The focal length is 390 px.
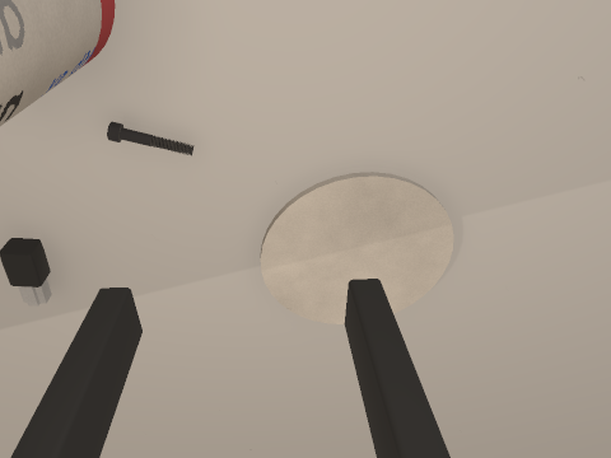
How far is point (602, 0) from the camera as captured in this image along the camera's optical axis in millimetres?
152

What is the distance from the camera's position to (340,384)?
0.928 feet

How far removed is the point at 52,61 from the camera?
0.095 meters

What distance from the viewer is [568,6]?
0.152 meters

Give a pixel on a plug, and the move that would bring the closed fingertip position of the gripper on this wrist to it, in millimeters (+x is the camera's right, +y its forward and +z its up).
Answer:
[27,269], offset (-114, 56, 4)

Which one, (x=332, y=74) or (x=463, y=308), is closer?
(x=332, y=74)

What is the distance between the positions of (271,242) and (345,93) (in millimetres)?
78

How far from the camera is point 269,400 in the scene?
11.31 inches

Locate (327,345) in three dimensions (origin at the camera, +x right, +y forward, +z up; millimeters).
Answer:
(14, 255, -75)

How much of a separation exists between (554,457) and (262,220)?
37.1 centimetres

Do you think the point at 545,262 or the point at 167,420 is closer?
the point at 545,262

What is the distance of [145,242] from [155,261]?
0.52 inches

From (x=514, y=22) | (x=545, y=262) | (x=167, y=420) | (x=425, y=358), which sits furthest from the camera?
(x=167, y=420)

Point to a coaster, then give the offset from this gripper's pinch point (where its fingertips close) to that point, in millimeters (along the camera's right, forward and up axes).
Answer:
(355, 243), offset (45, 79, 17)

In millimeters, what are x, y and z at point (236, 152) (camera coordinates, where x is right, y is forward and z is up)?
(-31, 170, 34)

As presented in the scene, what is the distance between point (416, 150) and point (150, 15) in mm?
120

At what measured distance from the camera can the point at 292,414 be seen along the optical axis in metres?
0.301

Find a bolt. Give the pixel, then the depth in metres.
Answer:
[145, 139], 0.156 metres

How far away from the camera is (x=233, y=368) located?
0.857 ft

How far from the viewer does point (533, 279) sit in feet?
0.775
